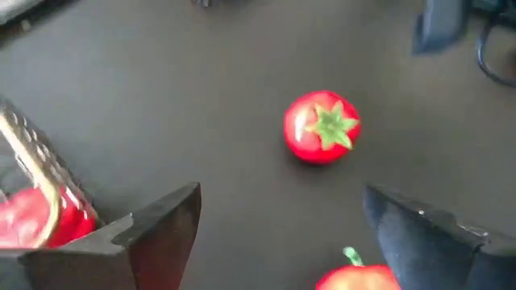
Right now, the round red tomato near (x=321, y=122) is 0.128 m from the gripper tips.
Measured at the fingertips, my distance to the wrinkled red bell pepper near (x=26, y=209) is 0.214 m.
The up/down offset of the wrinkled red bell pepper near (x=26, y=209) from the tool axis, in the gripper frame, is 0.059 m down.
